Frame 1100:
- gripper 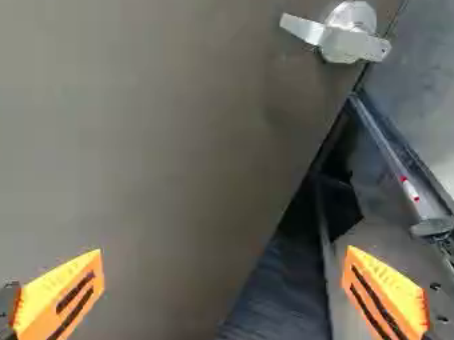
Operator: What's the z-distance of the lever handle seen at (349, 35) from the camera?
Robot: It's roughly 39.1 cm from the lens.
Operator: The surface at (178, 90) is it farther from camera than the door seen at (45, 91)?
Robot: yes
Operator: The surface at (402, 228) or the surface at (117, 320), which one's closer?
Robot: The surface at (117, 320), I think.
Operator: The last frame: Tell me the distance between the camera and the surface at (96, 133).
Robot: Looks like 41.1 cm.
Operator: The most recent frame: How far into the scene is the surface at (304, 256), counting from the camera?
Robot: Approximately 159.5 cm.
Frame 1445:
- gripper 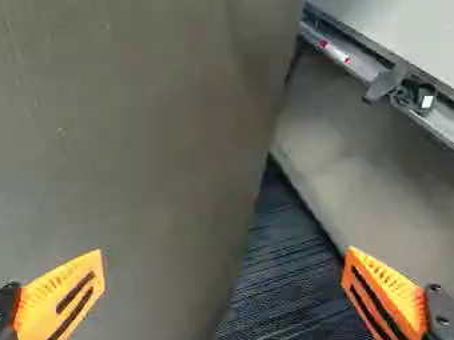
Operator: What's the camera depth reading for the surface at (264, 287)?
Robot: 110.5 cm.
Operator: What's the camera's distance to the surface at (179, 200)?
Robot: I'd estimate 38.0 cm.
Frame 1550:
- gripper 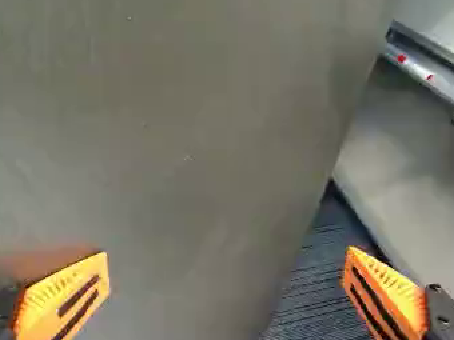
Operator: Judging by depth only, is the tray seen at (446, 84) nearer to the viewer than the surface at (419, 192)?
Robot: yes
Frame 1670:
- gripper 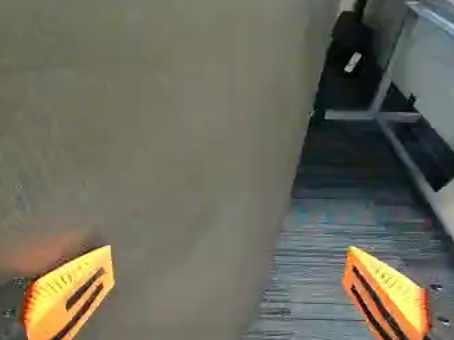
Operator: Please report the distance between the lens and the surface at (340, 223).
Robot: 134.3 cm or so.
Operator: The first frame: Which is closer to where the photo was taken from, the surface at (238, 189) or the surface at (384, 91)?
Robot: I'd say the surface at (238, 189).
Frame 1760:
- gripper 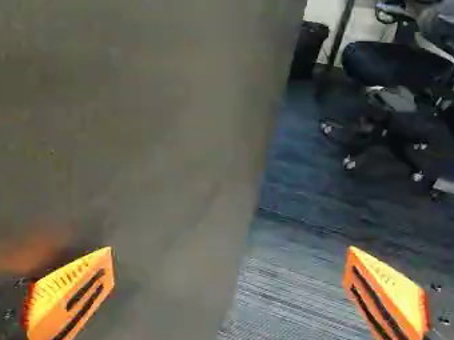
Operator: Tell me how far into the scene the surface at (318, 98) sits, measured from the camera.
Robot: It's roughly 247.9 cm from the lens.
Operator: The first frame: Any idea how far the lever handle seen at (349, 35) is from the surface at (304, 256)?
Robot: Looks like 136.7 cm.
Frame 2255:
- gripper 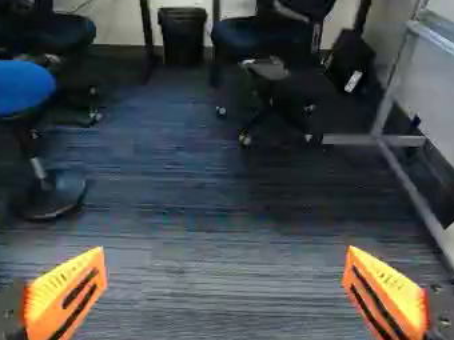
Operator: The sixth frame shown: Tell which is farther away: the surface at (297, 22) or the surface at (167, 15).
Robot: The surface at (167, 15) sits farther back.
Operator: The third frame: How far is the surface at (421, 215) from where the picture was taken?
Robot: Close to 108.4 cm.
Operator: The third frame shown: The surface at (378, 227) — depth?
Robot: Maybe 124.2 cm.
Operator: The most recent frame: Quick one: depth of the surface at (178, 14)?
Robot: Depth: 250.9 cm.
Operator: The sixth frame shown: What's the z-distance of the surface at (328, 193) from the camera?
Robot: It's roughly 150.5 cm from the lens.
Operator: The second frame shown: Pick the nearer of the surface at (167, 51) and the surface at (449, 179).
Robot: The surface at (167, 51) is closest.
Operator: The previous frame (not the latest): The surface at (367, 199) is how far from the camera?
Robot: The depth is 159.0 cm.
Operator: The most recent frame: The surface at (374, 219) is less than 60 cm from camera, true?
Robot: no
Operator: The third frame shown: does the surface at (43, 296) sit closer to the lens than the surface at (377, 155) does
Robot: yes
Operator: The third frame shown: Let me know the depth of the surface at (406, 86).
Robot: Roughly 113.8 cm.
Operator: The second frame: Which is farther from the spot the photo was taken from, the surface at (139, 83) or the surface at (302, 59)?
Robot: My answer is the surface at (302, 59).
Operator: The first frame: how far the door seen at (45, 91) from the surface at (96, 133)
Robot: About 7.6 cm.
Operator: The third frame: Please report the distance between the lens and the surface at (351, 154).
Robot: 141.3 cm from the camera.
